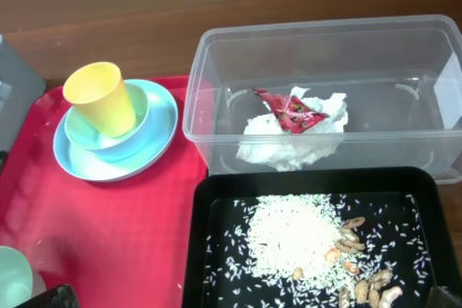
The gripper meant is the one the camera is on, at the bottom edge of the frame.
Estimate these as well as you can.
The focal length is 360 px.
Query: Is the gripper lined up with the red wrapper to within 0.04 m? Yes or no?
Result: No.
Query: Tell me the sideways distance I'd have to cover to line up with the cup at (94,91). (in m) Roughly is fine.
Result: Left by 0.21 m.
